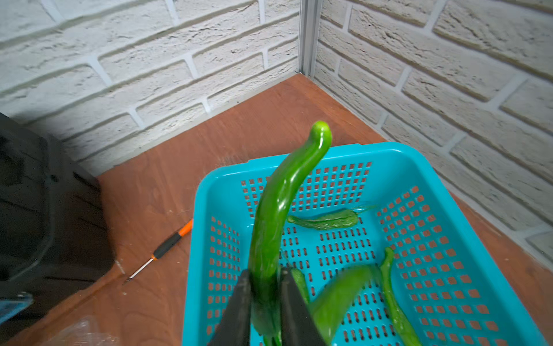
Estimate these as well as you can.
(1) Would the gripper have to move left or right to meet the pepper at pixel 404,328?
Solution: Right
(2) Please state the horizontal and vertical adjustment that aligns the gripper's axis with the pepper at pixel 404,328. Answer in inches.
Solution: Right by 6.0 in / down by 6.4 in
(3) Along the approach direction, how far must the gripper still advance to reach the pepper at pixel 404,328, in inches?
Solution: 2.5 in
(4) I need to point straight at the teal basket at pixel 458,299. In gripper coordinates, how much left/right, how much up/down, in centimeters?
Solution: Right by 18.3 cm / down by 10.1 cm
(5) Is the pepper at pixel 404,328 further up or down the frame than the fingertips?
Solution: Down
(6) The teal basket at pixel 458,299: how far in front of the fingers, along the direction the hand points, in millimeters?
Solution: 56 mm
